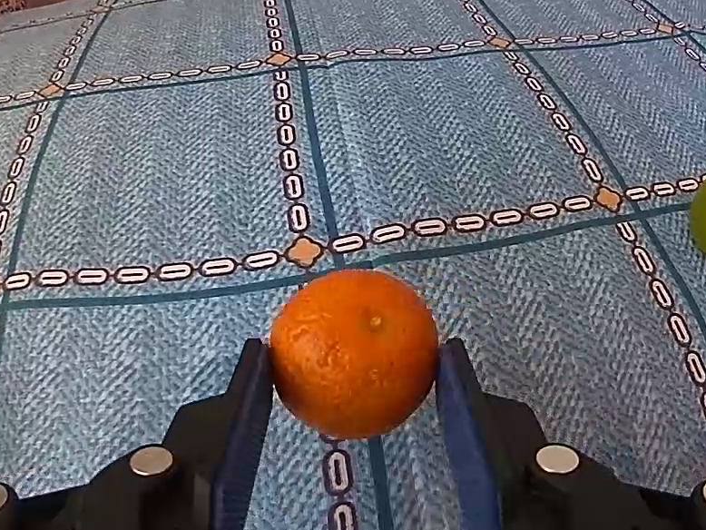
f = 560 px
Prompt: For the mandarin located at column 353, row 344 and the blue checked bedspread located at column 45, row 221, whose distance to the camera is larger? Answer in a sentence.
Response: It would be the blue checked bedspread.

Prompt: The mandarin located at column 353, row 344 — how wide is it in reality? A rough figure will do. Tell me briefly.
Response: Around 4cm, I'd say.

